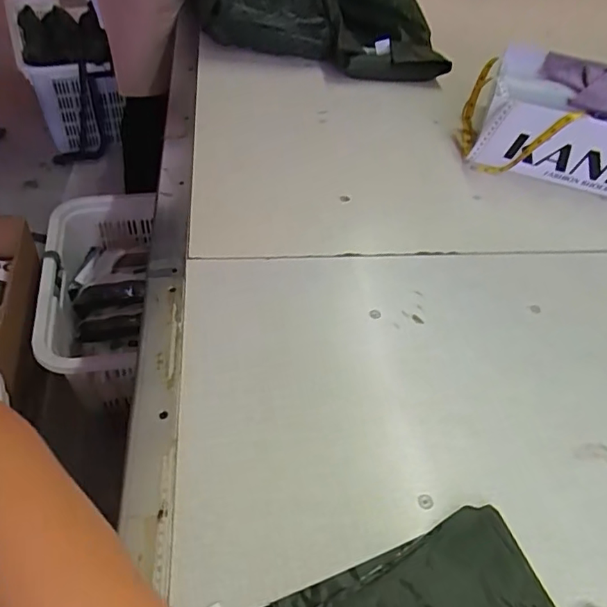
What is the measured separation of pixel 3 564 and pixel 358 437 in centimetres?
37.9

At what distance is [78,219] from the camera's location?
1485mm

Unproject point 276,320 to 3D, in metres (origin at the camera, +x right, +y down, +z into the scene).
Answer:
(-0.034, 0.021, 0.668)

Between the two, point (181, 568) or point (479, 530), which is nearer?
point (181, 568)

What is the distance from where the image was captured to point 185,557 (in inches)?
18.03

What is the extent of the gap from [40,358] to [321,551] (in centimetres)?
85.5

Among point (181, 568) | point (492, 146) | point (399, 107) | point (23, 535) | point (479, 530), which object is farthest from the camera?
point (399, 107)

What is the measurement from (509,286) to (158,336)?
0.476 metres

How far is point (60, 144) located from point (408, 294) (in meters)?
1.899

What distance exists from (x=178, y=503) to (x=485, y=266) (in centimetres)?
52.3

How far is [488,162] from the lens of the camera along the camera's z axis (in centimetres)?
96.3

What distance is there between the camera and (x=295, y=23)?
1207 mm

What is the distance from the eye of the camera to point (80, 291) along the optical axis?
136.5 centimetres

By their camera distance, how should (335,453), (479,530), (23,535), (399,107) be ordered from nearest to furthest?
(23,535) → (479,530) → (335,453) → (399,107)

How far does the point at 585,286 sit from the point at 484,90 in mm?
499

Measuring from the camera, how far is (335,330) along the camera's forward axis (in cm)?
66.4

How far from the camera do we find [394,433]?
571 mm

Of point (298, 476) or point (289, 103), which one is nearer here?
point (298, 476)

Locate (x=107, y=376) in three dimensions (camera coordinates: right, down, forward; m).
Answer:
(-0.470, 0.176, 1.283)

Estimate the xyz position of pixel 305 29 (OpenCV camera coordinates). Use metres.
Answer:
(0.004, -0.619, 1.205)

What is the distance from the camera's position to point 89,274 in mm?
1350

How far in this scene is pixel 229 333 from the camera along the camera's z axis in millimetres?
655

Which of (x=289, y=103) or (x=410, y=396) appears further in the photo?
(x=289, y=103)
